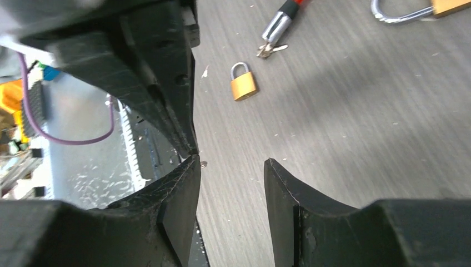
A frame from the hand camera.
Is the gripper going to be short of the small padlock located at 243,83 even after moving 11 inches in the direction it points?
No.
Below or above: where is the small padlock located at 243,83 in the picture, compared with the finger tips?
Above.
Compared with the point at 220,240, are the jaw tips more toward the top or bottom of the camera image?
Top.
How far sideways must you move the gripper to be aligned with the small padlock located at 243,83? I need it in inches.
0.5 right
